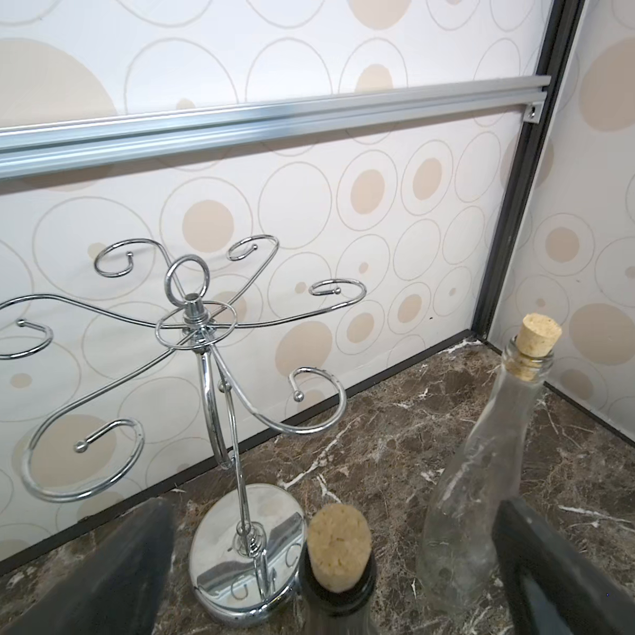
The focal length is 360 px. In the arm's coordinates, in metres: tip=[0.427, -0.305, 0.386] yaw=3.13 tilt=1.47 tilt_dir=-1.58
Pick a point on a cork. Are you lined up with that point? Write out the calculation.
Cork: at (338, 542)
Going straight down, the gripper lands at: (334, 588)
Gap right in the picture ≈ 0.002 m
Gap up in the picture ≈ 0.011 m
Picture right, in the arm's axes = (cos(yaw), sin(yaw)) = (cos(3.13), sin(3.13)) = (-1.000, 0.012)
Picture up, in the arm's axes = (-sin(yaw), cos(yaw)) = (-0.012, -1.000)
Move = gap right × picture right + gap up × picture up = 0.002 × (-1.000, 0.012) + 0.011 × (-0.012, -1.000) = (-0.002, -0.011) m
Goal = tip + move = (0.427, -0.305) + (-0.002, -0.011) = (0.425, -0.316) m
Distance to move = √((-0.002)² + (-0.011)²) = 0.011 m
Lined up (within 0.02 m)? 0.011 < 0.02, so yes
